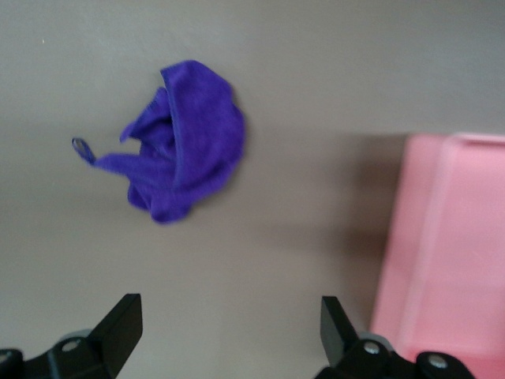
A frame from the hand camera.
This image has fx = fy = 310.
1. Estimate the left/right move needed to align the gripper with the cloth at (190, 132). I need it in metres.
Left: 0.055 m
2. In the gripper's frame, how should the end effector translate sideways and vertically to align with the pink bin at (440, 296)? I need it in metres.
Right: 0.265 m and down: 0.111 m
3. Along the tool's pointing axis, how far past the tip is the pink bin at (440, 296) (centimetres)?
23.1 cm
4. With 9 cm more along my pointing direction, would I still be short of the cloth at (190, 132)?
Yep
